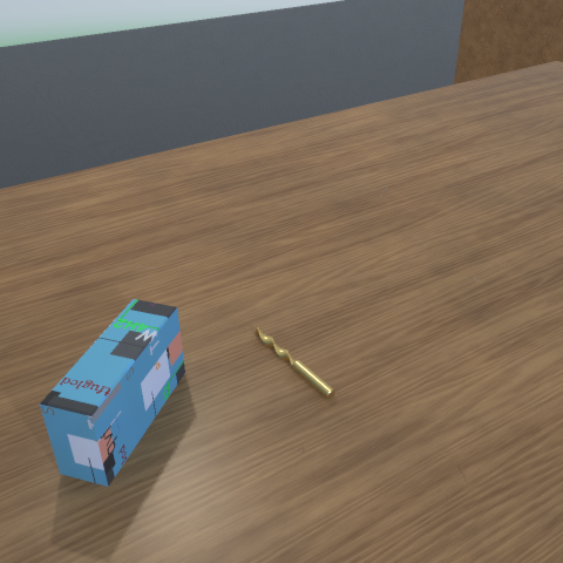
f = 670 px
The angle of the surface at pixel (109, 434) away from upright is 0 deg.
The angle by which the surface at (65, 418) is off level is 90 deg.
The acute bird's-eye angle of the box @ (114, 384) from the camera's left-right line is 71 deg.
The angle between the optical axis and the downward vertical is 56 deg.
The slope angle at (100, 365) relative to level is 0 deg.
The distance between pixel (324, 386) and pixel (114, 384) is 9.9 cm.
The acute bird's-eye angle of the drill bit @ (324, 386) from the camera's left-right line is 54 deg.
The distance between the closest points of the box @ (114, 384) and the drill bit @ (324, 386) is 4.3 cm.
